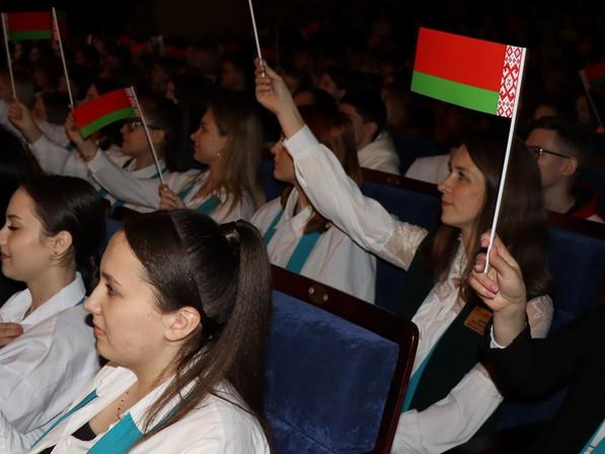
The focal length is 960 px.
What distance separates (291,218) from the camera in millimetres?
3167

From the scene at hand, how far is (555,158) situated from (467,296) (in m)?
1.09

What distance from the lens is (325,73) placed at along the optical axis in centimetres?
600

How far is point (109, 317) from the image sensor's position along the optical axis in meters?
1.46

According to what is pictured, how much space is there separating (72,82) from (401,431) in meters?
4.77

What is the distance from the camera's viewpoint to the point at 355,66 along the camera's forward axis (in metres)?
8.98

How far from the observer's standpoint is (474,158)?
2.52m

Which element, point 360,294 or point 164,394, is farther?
point 360,294

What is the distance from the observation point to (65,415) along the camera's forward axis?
170 centimetres

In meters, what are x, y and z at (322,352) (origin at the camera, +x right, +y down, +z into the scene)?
(0.03, 0.22, 1.67)

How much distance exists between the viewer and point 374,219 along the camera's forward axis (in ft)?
9.10

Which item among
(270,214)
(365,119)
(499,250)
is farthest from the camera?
(365,119)

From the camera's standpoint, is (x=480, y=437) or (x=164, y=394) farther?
(x=480, y=437)

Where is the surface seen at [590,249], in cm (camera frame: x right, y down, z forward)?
(74, 6, 256)

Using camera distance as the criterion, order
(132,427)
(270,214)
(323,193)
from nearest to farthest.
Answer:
(132,427) → (323,193) → (270,214)

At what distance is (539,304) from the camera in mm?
2328

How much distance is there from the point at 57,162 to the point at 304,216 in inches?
67.8

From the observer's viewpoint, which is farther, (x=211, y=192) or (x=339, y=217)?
(x=211, y=192)

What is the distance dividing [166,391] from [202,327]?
0.12m

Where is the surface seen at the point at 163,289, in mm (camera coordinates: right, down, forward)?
(-209, 94, 1444)

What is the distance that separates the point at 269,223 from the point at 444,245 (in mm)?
927

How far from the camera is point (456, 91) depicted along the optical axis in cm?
210

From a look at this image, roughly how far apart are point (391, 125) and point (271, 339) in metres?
4.05
